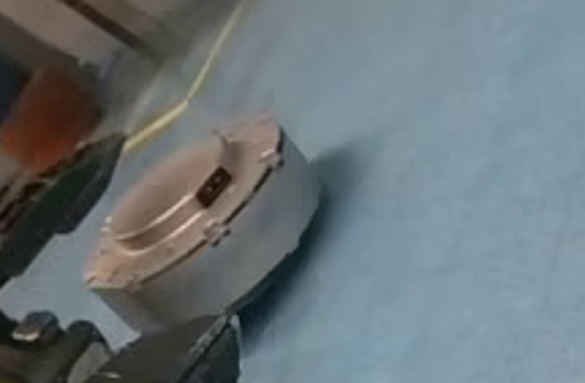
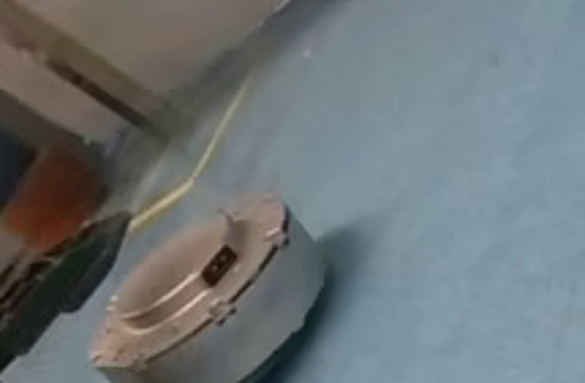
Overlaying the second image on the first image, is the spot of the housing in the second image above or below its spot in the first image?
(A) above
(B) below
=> (B) below
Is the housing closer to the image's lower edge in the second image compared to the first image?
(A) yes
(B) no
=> (A) yes
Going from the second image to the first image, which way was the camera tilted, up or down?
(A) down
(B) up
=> (A) down
